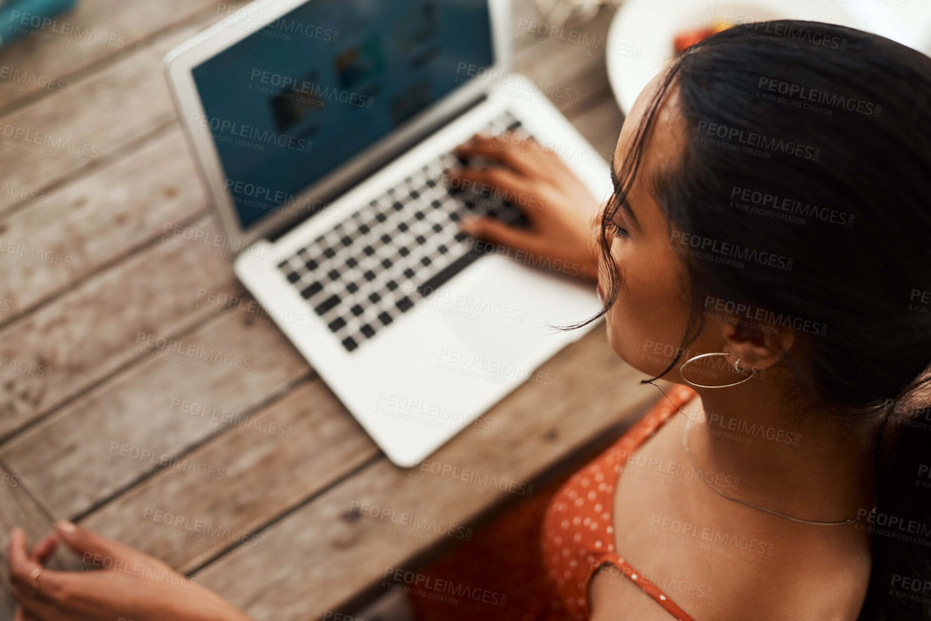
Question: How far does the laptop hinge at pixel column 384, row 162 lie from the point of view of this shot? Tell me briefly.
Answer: The camera is 100.1 cm from the laptop hinge at pixel column 384, row 162.

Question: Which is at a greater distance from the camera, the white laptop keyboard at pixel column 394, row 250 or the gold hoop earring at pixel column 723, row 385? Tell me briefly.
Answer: Probably the white laptop keyboard.

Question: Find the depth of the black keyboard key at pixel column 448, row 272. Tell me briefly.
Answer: 95.2 cm or so.

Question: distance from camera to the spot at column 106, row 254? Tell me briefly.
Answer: I'd say 96.6 cm.

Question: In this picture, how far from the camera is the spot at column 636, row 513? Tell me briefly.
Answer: I'd estimate 83.5 cm.

